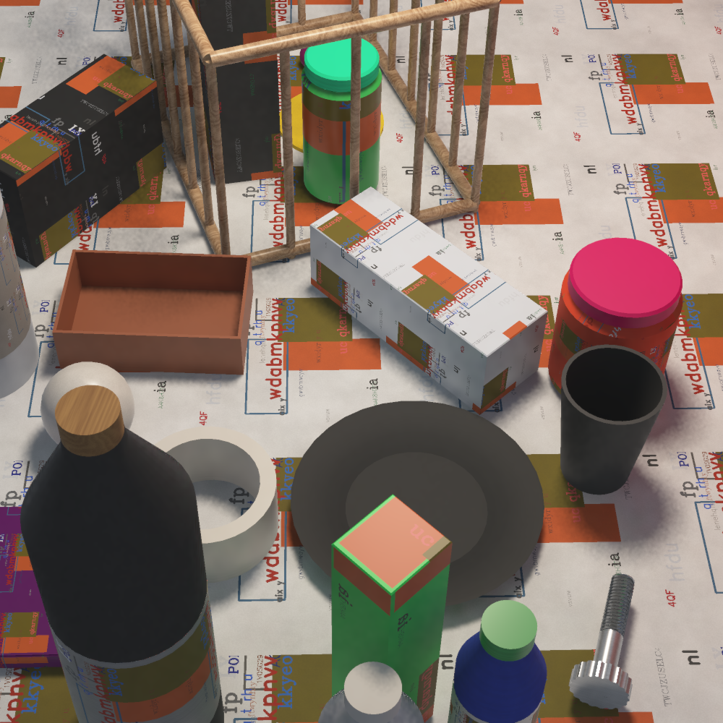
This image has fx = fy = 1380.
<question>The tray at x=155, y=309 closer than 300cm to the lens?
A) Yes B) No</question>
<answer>A) Yes</answer>
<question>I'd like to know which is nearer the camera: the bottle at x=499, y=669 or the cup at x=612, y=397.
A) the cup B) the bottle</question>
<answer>B) the bottle</answer>
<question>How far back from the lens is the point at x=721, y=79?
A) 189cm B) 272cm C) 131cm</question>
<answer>C) 131cm</answer>
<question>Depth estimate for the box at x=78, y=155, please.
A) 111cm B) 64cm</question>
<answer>A) 111cm</answer>
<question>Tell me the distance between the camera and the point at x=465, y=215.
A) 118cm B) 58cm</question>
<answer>A) 118cm</answer>
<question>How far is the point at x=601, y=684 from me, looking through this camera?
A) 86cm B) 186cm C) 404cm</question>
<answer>A) 86cm</answer>
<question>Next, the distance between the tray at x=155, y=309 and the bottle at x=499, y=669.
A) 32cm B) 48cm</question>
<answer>B) 48cm</answer>
